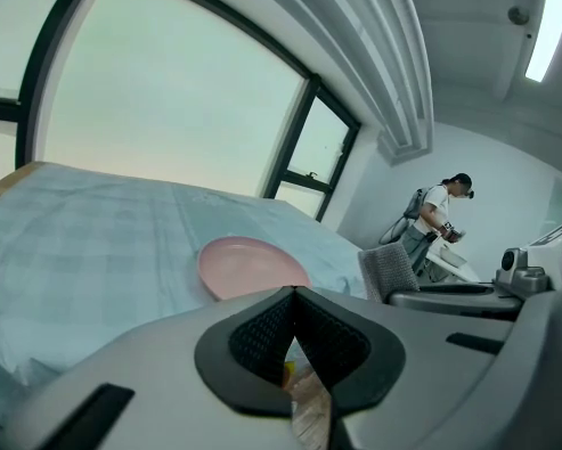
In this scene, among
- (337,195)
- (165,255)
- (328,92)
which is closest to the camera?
(165,255)

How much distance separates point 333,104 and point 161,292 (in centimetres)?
184.8

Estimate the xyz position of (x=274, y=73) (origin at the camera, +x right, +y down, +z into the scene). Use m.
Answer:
(-0.072, -1.124, 0.992)

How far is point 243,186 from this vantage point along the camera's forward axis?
1.377 meters

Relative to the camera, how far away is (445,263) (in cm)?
109.8

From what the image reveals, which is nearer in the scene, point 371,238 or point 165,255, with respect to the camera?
point 165,255

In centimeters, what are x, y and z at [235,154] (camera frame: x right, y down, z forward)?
(-34.6, -51.7, 119.1)

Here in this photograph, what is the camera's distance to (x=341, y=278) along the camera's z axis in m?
0.510

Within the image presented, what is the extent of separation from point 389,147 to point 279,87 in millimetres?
1805

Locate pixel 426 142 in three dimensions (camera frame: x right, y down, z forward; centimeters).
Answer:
(205.6, -110.3, 175.8)

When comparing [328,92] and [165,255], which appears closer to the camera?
[165,255]

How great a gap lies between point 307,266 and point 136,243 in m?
0.442

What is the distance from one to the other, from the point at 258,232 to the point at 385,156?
230.5cm

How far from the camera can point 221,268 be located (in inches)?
14.41

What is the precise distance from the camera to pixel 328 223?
2.051 metres

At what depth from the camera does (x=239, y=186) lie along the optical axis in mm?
1358

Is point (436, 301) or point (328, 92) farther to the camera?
point (328, 92)

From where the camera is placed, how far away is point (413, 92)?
105.6cm

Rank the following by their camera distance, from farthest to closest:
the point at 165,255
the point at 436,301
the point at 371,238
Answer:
the point at 371,238, the point at 165,255, the point at 436,301

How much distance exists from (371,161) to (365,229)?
117.5 cm

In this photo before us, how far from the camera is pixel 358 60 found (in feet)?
3.089

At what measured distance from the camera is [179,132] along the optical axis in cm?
88.7

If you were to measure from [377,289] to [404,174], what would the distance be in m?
2.786
